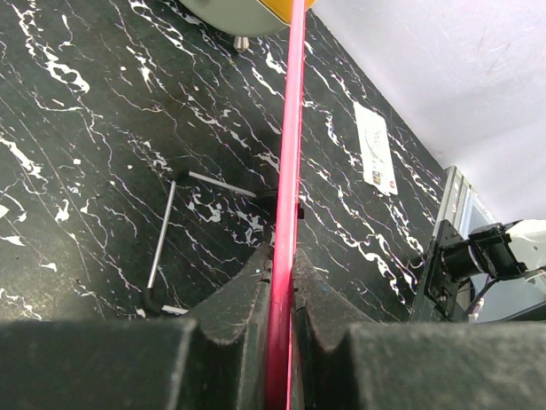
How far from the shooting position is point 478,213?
85.2 centimetres

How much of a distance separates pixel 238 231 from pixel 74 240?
0.170 m

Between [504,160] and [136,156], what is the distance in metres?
0.753

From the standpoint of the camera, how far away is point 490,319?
0.692m

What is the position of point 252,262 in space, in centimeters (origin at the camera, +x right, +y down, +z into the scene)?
(-0.6, 1.8, 12.1)

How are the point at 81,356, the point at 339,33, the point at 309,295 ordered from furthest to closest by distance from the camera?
the point at 339,33, the point at 309,295, the point at 81,356

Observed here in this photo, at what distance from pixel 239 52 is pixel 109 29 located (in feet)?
0.624

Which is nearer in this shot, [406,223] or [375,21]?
[406,223]

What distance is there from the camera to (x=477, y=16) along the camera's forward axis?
669mm

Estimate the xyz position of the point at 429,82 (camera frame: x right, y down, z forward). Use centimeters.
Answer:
(32.2, -25.0, 77.4)

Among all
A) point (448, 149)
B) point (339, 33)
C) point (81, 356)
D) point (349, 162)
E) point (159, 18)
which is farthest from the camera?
point (448, 149)

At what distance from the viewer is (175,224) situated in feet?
1.305

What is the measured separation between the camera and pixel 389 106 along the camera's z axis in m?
0.798

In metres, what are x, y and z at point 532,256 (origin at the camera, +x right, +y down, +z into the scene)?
(0.368, 0.074, 0.525)

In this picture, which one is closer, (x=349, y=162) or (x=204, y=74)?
(x=204, y=74)

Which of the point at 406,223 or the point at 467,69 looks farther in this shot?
the point at 467,69

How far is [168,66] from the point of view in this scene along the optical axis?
1.573 ft

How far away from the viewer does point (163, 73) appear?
0.470m

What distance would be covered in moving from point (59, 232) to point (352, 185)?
0.418m

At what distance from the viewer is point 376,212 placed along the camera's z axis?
618 mm

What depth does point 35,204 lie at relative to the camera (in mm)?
328

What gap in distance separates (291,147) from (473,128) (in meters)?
0.780

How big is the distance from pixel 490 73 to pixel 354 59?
0.857 ft
